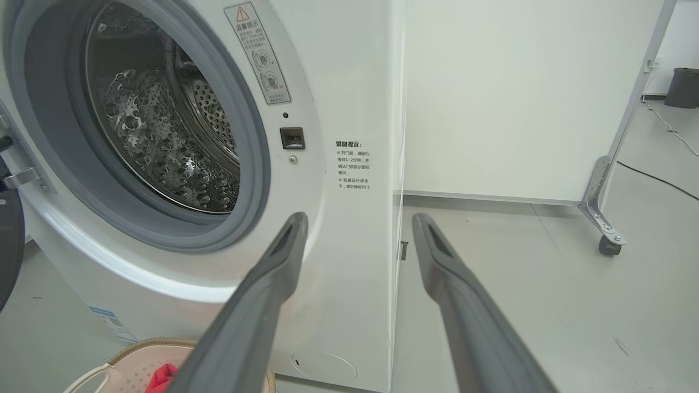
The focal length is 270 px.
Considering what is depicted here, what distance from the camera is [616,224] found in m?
0.806

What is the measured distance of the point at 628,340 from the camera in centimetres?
49.8

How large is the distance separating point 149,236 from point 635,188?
151.2 cm

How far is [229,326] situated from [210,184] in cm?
62.2

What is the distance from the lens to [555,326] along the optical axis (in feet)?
1.779

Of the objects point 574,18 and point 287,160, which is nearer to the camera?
point 287,160

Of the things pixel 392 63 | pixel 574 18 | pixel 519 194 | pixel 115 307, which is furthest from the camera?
pixel 519 194

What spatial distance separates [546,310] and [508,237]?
0.265 metres

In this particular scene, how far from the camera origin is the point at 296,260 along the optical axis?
8.9cm

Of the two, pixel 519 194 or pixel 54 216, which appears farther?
pixel 519 194

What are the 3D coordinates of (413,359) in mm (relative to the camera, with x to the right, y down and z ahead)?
(124, 274, 510)

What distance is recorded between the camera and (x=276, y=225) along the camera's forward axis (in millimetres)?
306

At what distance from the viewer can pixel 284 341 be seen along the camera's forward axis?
404 mm

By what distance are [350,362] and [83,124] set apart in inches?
20.40

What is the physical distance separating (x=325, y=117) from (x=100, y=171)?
37.5cm

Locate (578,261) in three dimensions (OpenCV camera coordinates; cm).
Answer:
(60.8, 11.6, 68.9)

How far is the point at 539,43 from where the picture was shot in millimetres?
620

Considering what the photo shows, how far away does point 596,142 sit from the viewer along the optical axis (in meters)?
0.707

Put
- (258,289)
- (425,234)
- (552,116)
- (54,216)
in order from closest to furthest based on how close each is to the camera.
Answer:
(258,289)
(425,234)
(54,216)
(552,116)

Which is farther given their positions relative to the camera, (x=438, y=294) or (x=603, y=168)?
(x=603, y=168)

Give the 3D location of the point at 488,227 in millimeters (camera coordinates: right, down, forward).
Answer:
(441, 32, 842)

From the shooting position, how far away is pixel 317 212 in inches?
10.78

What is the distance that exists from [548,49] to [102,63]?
905mm
